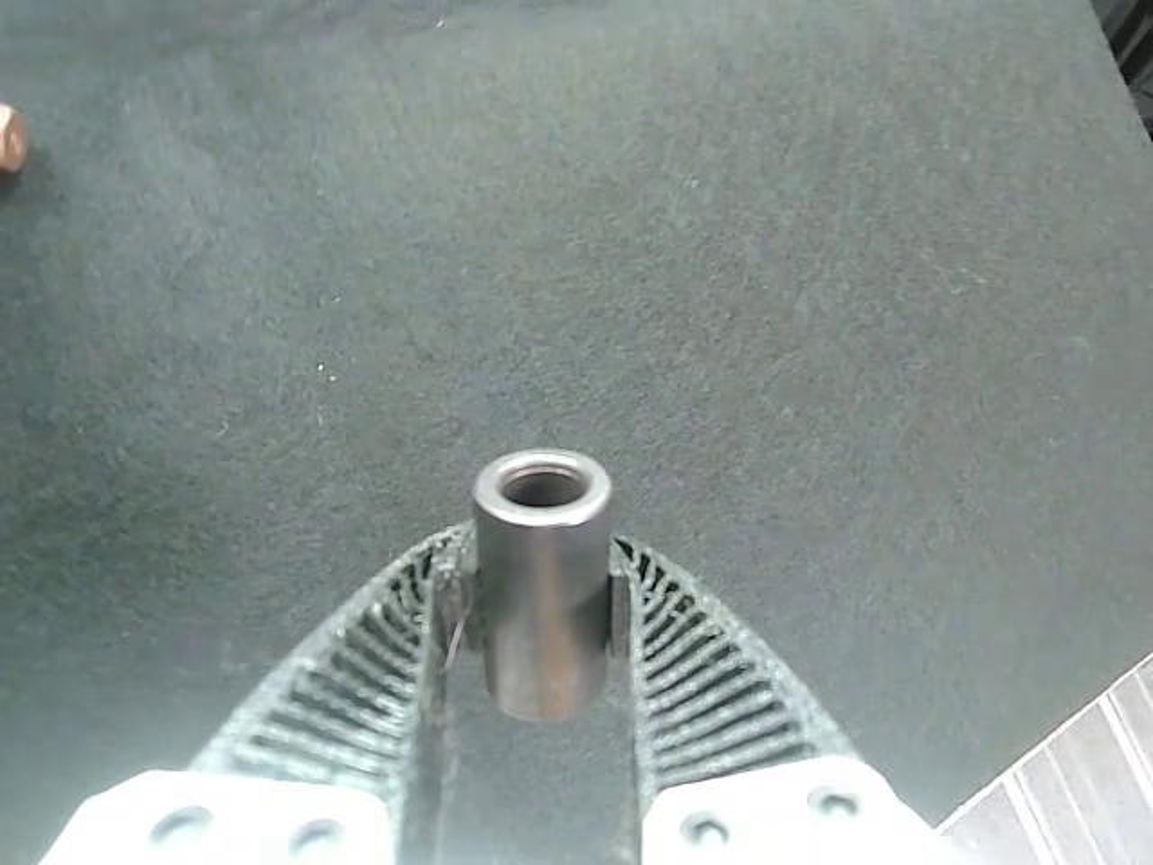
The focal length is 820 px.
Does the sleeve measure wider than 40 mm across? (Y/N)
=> N
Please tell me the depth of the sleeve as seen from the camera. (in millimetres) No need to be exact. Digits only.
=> 109
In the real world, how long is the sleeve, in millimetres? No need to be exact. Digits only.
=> 41
